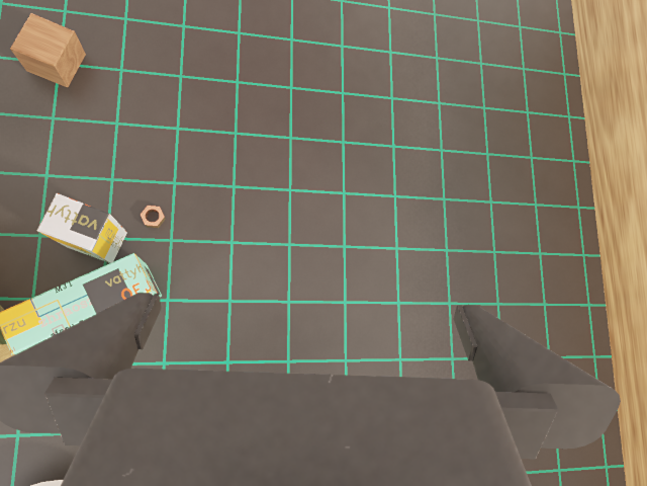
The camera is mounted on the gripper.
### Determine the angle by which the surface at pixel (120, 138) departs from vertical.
90°

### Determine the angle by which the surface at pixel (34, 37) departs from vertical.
90°

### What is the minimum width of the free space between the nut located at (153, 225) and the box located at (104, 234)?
12 millimetres

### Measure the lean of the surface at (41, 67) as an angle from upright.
0°

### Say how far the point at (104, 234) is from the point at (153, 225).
43 millimetres

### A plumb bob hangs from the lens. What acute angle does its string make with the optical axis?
16°

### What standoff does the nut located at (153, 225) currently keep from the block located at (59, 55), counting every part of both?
97 millimetres

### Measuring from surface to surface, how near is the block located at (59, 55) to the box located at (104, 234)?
88 millimetres

